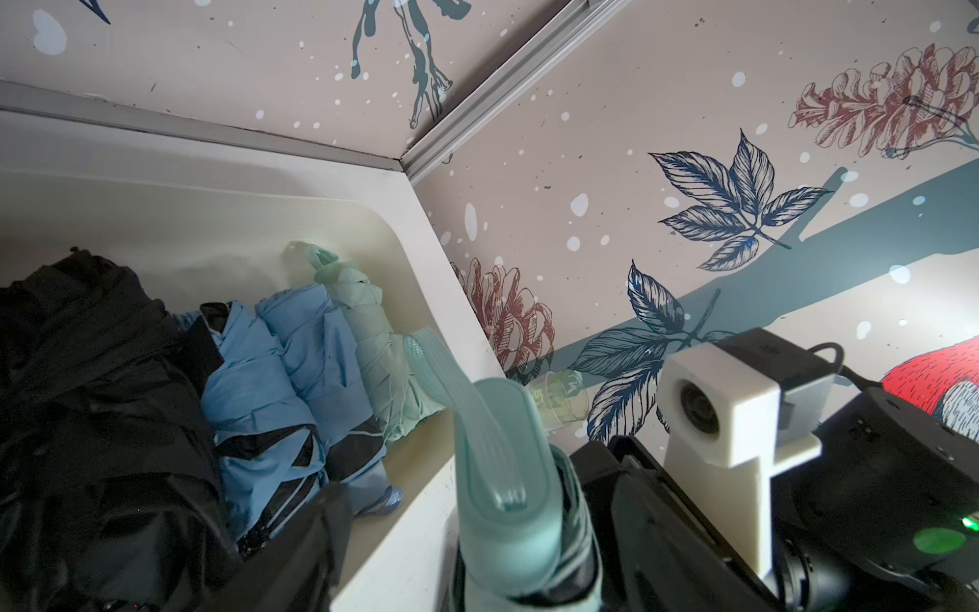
Q: What's the spacing between the jaw tips and the pale green umbrella at (371, 339)?
A: ~247 millimetres
Q: What's the spacing between the jaw tips and the black umbrella at (95, 398)?
A: ~190 millimetres
Q: What's the spacing between the jaw tips and the blue umbrella at (275, 382)?
A: ~195 millimetres
Q: What's the spacing between the jaw tips and the storage box at (211, 227)?
A: ~288 millimetres
